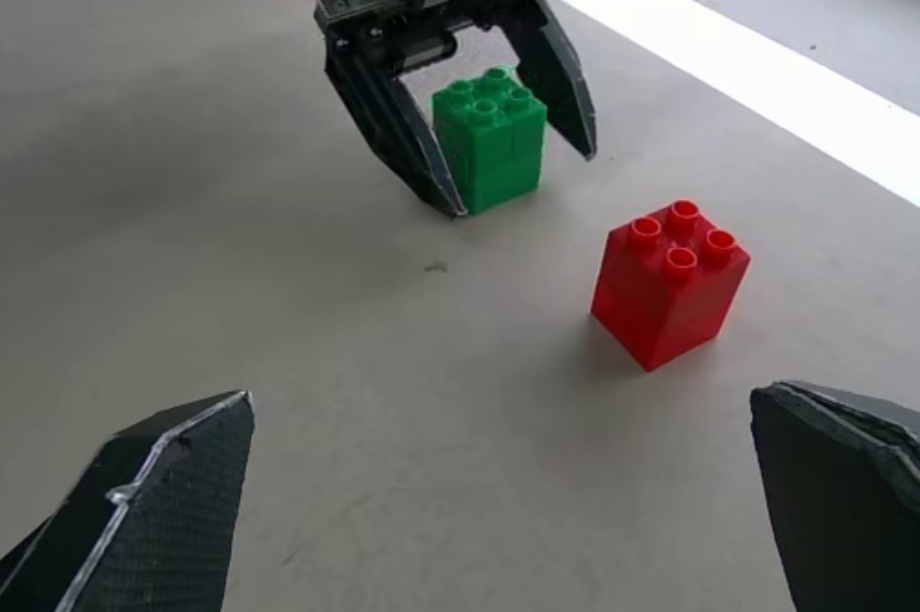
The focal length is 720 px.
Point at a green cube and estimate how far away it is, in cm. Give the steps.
Pixel: (490, 135)
Edge pixels: (473, 79), (520, 196)
Apparent size = sqrt((520 - 473)^2 + (196 - 79)^2) = 126 px
Real size: about 4.6 cm
Distance = focal length * real size / apparent size = 720 * 4.6 / 126 = 26.3 cm
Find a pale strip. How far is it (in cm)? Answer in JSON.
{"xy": [784, 93], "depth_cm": 31.9}
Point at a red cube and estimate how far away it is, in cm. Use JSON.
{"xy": [669, 279], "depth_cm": 19.8}
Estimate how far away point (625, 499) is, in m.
0.194
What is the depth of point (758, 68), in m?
0.334
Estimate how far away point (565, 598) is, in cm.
17.7
